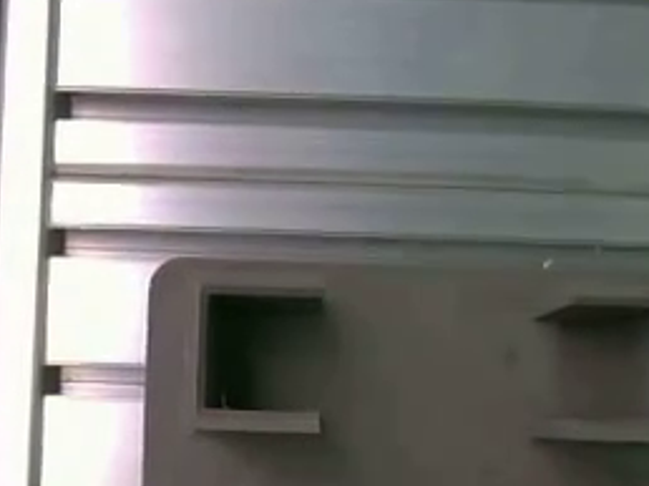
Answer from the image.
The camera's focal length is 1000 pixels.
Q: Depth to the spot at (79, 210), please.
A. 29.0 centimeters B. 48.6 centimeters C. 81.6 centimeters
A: A
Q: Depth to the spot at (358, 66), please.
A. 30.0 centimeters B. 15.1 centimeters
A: A
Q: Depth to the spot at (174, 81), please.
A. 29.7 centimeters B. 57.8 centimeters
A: A
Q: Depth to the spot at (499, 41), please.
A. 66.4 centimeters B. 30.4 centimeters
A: B
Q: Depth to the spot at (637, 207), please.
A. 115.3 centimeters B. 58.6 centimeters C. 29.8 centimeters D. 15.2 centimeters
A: C
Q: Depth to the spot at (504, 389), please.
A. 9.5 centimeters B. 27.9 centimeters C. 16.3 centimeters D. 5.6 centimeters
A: B
